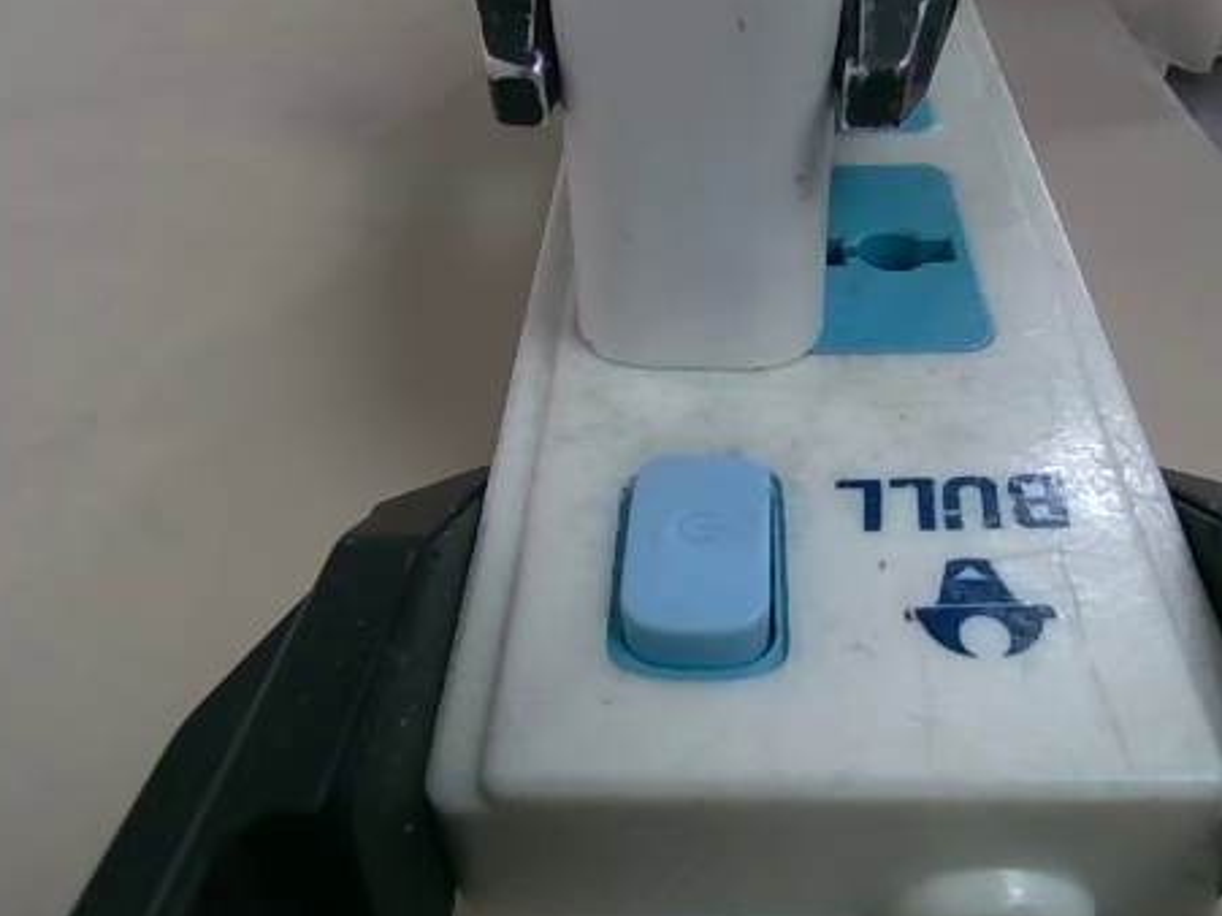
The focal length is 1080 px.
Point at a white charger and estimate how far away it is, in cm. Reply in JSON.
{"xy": [700, 74], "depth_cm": 7.4}
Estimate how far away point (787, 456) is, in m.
0.090
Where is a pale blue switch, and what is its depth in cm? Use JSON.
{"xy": [700, 565], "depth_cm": 7.8}
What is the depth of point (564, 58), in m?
0.076
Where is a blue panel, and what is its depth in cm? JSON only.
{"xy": [900, 261], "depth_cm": 11.5}
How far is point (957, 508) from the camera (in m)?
0.086
